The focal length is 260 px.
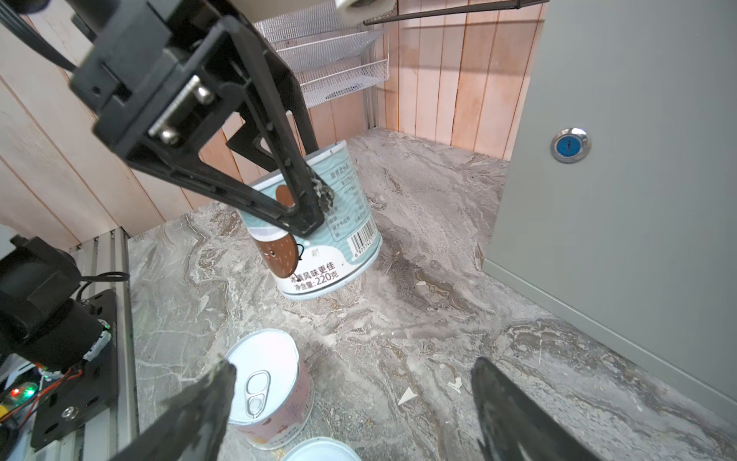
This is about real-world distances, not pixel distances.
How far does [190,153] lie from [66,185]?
2.016ft

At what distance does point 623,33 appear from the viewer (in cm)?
16.4

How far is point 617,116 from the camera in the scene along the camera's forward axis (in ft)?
0.594

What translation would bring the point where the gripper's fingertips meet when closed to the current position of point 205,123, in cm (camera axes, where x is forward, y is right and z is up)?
(0.6, -5.5, 8.8)

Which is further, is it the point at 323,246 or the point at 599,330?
the point at 599,330

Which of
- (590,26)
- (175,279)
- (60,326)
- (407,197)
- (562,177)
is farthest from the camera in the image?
(407,197)

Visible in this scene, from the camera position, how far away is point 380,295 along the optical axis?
13.25 inches

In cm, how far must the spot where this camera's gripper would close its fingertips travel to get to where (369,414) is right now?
18.5

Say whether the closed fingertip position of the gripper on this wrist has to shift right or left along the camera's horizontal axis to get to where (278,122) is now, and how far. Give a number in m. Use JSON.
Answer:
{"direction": "left", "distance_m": 0.027}

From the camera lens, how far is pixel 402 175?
1.850 feet

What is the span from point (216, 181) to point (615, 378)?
355 mm

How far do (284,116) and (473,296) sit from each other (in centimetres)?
30.4

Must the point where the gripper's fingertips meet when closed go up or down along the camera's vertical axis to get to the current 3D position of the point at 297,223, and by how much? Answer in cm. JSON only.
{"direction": "up", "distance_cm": 5.1}

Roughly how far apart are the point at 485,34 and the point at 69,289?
2.485 feet

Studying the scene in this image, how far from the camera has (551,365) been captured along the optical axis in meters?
0.249

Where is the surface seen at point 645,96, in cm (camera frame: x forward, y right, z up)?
(16.7, 19.1, 7.8)

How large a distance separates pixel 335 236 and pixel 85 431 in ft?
1.138

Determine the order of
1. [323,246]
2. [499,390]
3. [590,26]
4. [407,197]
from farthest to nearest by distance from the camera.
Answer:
[407,197] → [590,26] → [323,246] → [499,390]

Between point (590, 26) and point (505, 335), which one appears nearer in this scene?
point (590, 26)

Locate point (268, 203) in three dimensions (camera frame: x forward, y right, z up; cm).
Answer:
(11.7, -3.7, 0.9)

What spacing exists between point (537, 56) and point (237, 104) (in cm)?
23.3

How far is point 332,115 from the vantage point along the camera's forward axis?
0.783 meters

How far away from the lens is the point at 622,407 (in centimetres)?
21.9

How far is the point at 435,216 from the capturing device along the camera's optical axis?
442 mm

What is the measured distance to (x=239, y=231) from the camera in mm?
486

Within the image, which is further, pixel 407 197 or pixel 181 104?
pixel 407 197

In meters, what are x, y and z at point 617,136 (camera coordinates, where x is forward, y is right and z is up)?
(0.185, 0.193, 0.060)
